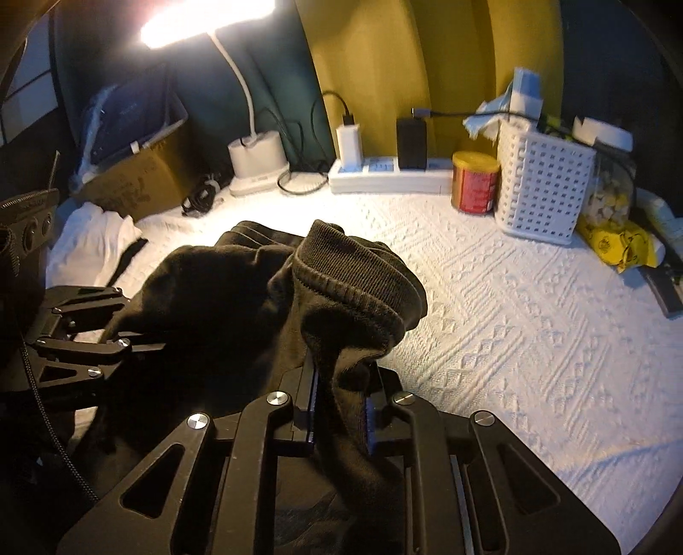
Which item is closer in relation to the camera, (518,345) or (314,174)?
(518,345)

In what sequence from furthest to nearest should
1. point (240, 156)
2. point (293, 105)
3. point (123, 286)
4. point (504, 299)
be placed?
1. point (240, 156)
2. point (293, 105)
3. point (123, 286)
4. point (504, 299)

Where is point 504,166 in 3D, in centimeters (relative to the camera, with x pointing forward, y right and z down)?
(21.7, 17.3, -11.7)

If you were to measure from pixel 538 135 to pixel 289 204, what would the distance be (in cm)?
30.4

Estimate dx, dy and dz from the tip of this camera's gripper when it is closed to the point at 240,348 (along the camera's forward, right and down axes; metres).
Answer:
(0.015, -0.059, 0.005)

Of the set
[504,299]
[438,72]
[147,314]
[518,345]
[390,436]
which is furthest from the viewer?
[438,72]

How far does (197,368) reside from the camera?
131 millimetres

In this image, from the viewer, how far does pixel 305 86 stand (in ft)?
1.012

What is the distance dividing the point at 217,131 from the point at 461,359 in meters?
0.499

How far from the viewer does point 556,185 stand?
176 mm

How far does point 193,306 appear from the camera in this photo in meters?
0.132

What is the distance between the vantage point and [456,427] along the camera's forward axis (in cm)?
6.4

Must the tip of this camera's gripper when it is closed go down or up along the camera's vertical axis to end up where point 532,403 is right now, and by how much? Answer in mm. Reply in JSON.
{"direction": "down", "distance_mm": 43}

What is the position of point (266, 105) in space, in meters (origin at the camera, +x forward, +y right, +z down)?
(0.338, -0.114, -0.272)

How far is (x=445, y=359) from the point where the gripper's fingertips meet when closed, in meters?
0.076

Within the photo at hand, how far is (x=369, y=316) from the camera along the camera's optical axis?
0.304ft

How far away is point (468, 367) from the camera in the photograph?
0.149 meters

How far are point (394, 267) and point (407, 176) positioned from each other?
0.248 meters

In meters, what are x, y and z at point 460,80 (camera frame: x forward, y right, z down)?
(0.239, 0.156, -0.254)

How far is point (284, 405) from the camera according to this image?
73mm

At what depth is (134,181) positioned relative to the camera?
0.333 m

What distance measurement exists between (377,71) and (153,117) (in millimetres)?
354

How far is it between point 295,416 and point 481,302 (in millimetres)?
169

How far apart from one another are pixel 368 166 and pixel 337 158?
0.066 m

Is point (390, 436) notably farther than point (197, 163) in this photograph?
No

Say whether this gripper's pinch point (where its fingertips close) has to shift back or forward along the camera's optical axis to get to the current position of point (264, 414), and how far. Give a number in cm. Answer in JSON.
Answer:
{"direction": "back", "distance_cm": 6.1}

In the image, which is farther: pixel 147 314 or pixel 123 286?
pixel 123 286
